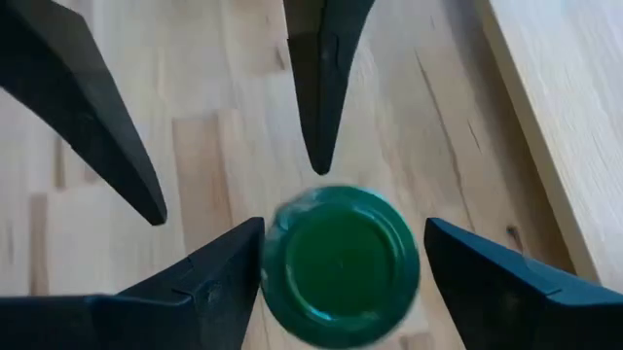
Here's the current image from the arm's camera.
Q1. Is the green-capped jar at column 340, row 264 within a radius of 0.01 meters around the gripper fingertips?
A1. no

